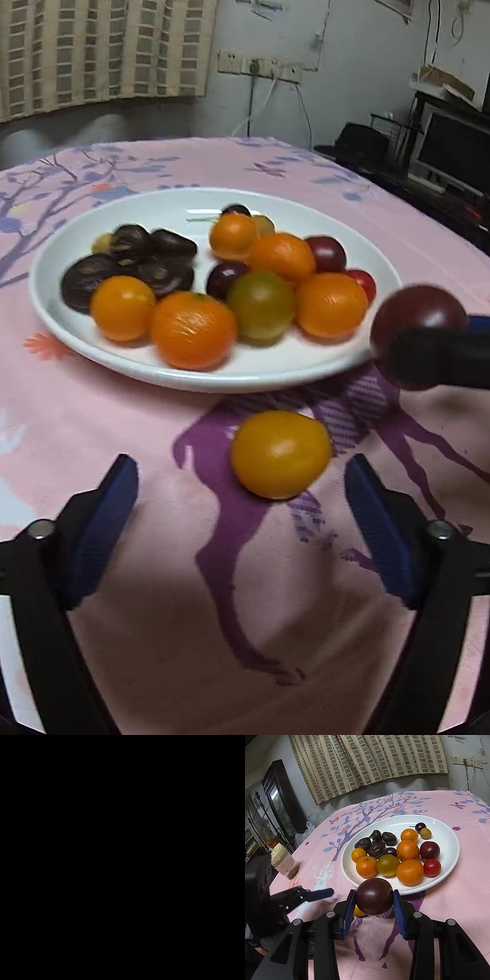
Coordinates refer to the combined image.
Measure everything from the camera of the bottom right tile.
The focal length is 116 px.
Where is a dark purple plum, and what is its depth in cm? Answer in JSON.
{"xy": [373, 896], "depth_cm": 10.5}
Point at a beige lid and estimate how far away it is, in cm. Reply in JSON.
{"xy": [279, 852], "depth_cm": 29.1}
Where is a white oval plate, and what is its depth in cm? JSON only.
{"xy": [449, 833], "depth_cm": 20.9}
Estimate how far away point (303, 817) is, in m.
1.365
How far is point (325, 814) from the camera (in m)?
1.197
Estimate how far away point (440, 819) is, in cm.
30.1
